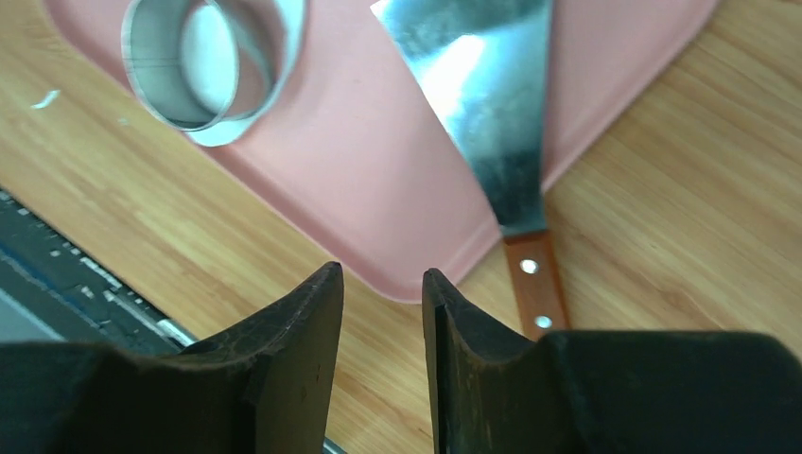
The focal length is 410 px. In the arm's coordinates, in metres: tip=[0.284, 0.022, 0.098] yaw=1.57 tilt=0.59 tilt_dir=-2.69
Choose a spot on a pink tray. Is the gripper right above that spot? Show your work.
Pink tray: at (349, 161)
Going straight down, the gripper lands at: (430, 206)
Error right in the image ≈ -0.047 m
Error up in the image ≈ 0.023 m
Image right, in the arm's axes = (cos(yaw), sin(yaw)) = (cos(1.57), sin(1.57)) = (0.001, 1.000)
Image up, in the arm's axes = (-sin(yaw), cos(yaw)) = (-1.000, 0.001)
Move = error right × image right + error up × image up = -0.047 × (0.001, 1.000) + 0.023 × (-1.000, 0.001) = (-0.023, -0.047) m
New position = tip + move = (0.284, 0.022) + (-0.023, -0.047) = (0.261, -0.025) m
Distance to move = √((-0.023)² + (-0.047)²) = 0.052 m
Lined up (within 0.02 m)? 0.052 ≥ 0.02, so no
